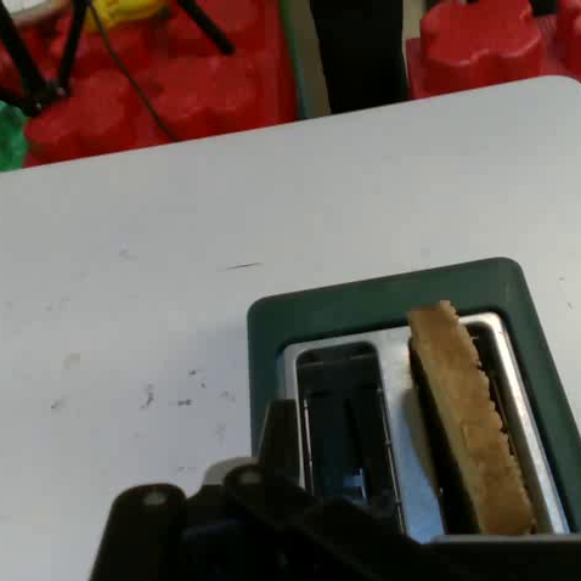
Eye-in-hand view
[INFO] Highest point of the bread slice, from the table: 21.3cm
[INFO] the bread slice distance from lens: 21.9cm
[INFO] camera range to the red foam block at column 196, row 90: 85.5cm
